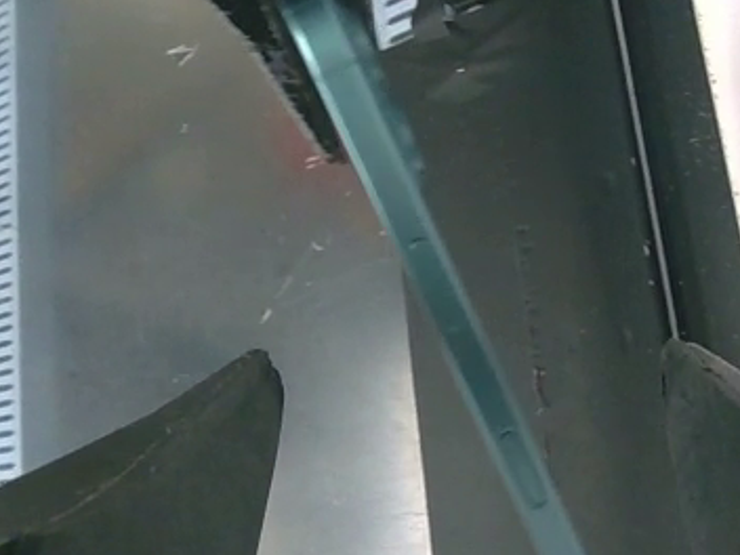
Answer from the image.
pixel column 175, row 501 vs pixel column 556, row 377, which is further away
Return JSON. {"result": "pixel column 556, row 377"}
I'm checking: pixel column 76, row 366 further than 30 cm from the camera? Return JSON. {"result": true}
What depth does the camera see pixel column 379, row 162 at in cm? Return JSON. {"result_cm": 14.2}
